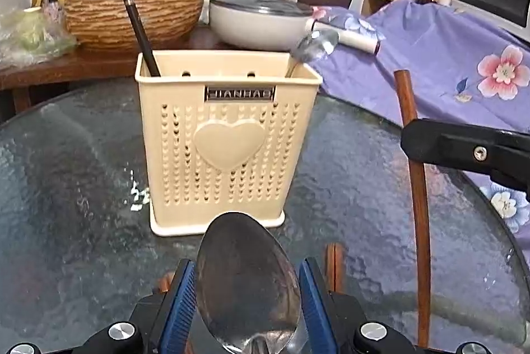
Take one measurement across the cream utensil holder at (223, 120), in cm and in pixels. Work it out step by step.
Physical size ≈ 13.0 cm
Opposite edges: (144, 143), (302, 143)
Size in the image = 302 − 144 = 158 px
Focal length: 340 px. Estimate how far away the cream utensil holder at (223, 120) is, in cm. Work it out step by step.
Depth = focal length × physical size ÷ size in the image = 340 × 13.0 ÷ 158 = 28.0 cm
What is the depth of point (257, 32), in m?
0.781
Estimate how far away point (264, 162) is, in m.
0.294
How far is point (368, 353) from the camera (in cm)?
7.1
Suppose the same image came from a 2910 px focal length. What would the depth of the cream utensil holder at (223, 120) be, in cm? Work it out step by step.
Depth = focal length × physical size ÷ size in the image = 2910 × 13.0 ÷ 158 = 239.4 cm
